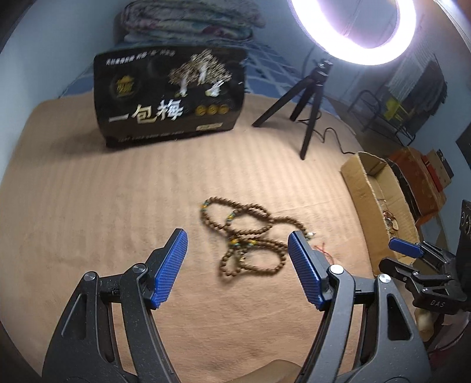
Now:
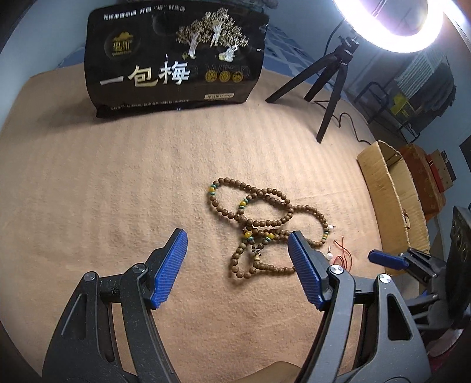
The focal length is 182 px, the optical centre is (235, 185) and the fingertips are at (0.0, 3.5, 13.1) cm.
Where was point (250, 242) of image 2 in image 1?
[236, 247]
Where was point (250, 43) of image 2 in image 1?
[233, 77]
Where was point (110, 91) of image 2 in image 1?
[117, 126]
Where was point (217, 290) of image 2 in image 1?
[210, 287]
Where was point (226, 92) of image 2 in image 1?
[215, 123]
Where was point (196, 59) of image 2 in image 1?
[187, 96]
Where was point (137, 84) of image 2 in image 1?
[139, 122]
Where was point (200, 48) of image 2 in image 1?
[190, 87]
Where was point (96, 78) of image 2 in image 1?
[105, 115]
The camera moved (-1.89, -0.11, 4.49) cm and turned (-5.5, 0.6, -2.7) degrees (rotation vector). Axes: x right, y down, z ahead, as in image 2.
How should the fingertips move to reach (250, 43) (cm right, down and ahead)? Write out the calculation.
Match in image 1: (233, 77)
Lens distortion: too large to triangulate
Depth by eye ≈ 19.5 cm
Right of the camera ≈ 2.1 cm
Down from the camera ≈ -19.8 cm
Offset = (right, down, depth) - fingertips = (2.1, -19.8, 19.5) - (0.0, 3.5, 13.1) = (2.1, -23.3, 6.4) cm
Is that point where the fingertips would close? no
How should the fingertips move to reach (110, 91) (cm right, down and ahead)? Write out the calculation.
Match in image 1: (117, 126)
Lens distortion: too large to triangulate
Depth by eye ≈ 15.5 cm
Right of the camera ≈ -14.8 cm
Down from the camera ≈ -11.1 cm
Offset = (right, down, depth) - fingertips = (-14.8, -11.1, 15.5) - (0.0, 3.5, 13.1) = (-14.8, -14.6, 2.4) cm
Is that point where the fingertips would close? no
